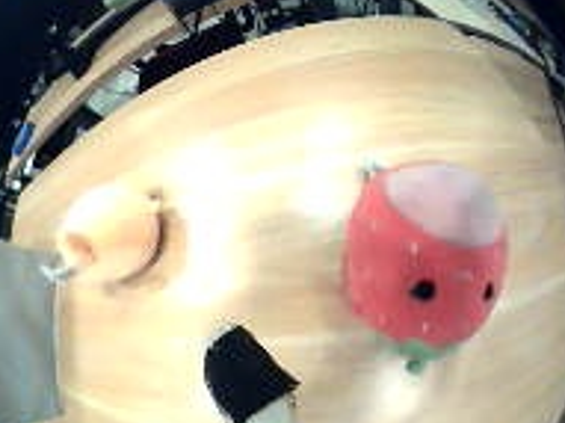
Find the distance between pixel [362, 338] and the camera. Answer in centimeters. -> 17.7
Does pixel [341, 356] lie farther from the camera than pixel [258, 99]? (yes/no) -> No
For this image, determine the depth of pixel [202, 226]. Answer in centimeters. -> 23.8
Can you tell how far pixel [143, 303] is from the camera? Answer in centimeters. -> 21.6
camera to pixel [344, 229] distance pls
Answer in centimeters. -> 21.3
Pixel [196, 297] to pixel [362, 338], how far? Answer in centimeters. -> 16.8
